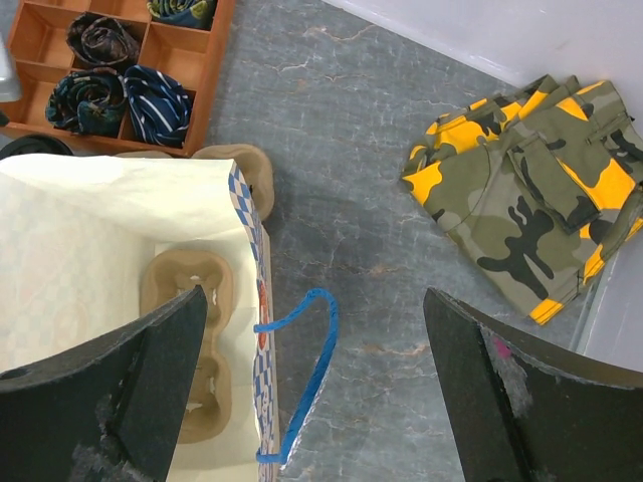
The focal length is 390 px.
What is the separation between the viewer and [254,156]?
48.0 cm

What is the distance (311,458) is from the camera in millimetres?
474

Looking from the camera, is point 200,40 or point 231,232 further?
point 200,40

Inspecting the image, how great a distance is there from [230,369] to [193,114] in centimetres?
31.6

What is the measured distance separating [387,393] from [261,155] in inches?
13.16

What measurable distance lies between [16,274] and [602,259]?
60.9 cm

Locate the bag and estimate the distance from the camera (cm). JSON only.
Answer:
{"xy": [91, 252], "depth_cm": 36.1}

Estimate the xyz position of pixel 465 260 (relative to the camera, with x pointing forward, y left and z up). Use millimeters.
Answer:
(522, -194, -25)

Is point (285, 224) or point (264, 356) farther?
point (285, 224)

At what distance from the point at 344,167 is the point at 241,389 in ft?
1.031

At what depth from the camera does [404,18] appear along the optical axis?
1.840 feet

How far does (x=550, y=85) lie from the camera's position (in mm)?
537

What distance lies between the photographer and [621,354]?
1.554 ft

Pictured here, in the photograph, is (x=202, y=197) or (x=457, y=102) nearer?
(x=202, y=197)

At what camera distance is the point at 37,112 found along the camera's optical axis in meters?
0.534

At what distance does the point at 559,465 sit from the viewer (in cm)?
6.9

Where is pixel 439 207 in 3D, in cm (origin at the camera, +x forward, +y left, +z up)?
(50.5, -15.4, 4.4)

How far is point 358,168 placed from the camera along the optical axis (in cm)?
53.9
